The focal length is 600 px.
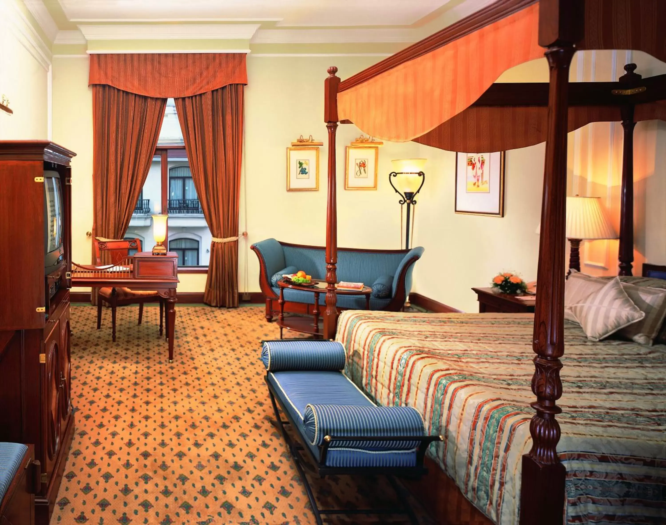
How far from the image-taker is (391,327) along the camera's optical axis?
4.08 meters

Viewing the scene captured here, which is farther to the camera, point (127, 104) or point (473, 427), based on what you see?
point (127, 104)

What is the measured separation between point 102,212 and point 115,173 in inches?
23.5

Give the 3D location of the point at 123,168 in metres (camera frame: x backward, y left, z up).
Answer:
(-8.76, 3.05, 1.37)

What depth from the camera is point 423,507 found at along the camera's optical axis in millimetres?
3279

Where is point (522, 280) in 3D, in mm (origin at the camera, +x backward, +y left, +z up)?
(-5707, -1796, -172)

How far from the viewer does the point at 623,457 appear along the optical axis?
7.18 feet

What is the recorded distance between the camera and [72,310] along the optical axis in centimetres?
841

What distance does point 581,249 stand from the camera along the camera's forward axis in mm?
5441

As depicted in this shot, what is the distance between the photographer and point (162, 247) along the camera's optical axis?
619cm

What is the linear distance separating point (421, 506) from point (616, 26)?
8.30 ft

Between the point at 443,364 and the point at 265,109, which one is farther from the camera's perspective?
the point at 265,109

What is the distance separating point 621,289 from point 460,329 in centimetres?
109

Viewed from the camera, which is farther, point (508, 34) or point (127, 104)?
point (127, 104)

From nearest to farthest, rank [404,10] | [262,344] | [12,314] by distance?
[12,314]
[262,344]
[404,10]

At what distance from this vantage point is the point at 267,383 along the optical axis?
429 centimetres

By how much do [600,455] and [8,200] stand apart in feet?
8.92

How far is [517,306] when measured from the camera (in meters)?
5.27

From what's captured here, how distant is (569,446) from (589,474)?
0.36 feet

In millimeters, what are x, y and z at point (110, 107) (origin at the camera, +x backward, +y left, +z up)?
(-8688, 3225, 2249)

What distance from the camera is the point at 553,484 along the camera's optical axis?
6.87 ft

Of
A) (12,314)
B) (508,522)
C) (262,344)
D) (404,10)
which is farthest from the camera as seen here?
(404,10)

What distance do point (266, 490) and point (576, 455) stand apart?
190cm
